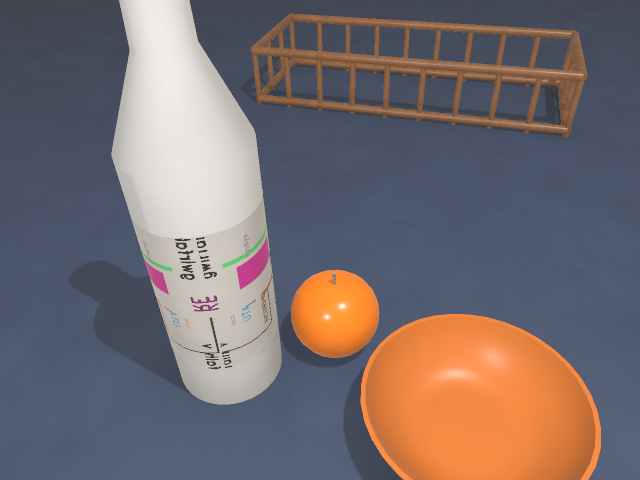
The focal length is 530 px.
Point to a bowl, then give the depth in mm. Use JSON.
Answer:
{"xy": [478, 404], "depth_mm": 360}

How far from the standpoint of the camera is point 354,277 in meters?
0.386

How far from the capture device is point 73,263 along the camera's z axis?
1.623 feet

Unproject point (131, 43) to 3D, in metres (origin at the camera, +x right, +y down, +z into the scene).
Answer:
(-0.086, -0.089, 0.240)

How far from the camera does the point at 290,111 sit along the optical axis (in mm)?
733

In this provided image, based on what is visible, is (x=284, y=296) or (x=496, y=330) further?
(x=284, y=296)

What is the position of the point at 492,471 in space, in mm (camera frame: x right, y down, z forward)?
(106, 142, 324)

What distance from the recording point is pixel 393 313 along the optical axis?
433 millimetres

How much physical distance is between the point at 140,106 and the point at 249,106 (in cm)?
51.8

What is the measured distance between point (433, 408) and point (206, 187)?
217 mm

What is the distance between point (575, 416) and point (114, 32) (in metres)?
1.033

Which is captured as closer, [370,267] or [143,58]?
[143,58]

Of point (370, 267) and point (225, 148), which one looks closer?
point (225, 148)

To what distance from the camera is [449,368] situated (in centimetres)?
37.9

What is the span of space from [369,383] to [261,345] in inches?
2.96

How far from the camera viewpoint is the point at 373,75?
823 millimetres

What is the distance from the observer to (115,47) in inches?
37.83

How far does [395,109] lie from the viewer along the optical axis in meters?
0.700
